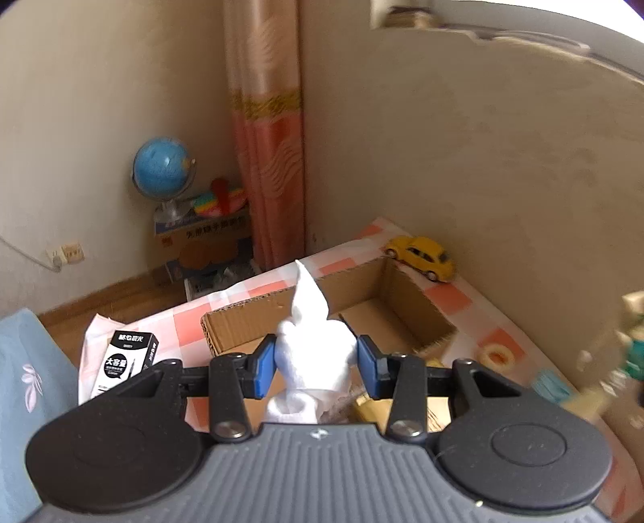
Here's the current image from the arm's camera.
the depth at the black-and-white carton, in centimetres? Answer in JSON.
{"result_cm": 29.6}
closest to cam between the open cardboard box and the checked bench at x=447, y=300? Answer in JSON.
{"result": "open cardboard box"}
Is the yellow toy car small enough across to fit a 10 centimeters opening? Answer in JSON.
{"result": true}
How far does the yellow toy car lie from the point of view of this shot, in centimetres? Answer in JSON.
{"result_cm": 42.9}
